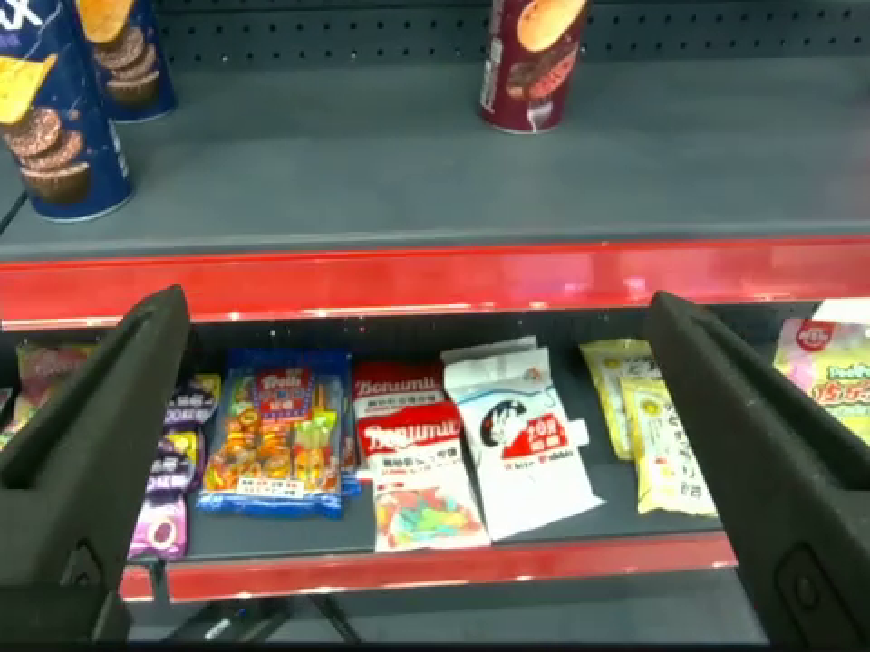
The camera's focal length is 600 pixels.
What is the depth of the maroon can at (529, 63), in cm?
44.7
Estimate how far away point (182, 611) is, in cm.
95.2
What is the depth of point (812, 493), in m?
0.077
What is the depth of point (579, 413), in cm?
78.8
